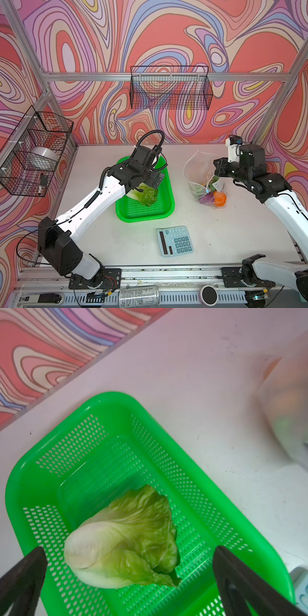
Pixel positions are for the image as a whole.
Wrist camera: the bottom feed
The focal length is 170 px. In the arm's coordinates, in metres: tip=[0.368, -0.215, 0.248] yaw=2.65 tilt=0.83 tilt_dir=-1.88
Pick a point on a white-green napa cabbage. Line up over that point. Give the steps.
White-green napa cabbage: at (121, 542)
Where the gripper would land: (148, 539)
Gap right in the picture ~ -0.038 m
Gap up in the picture ~ -0.006 m
Picture right, in the arm's axes = (cos(yaw), sin(yaw)) = (cos(2.65), sin(2.65)) = (-0.882, 0.472)
Picture up, in the arm's axes = (-sin(yaw), cos(yaw)) = (-0.472, -0.882)
Move = gap right * picture right + gap up * picture up = -0.038 * (-0.882, 0.472) + (-0.006) * (-0.472, -0.882) = (0.036, -0.013) m
Target = tip + move = (0.368, -0.215) + (0.036, -0.013) = (0.404, -0.228) m
Distance to move = sqrt(0.036**2 + (-0.013)**2) = 0.038 m
Lined up to begin with (within 0.02 m)? 0.038 >= 0.02, so no
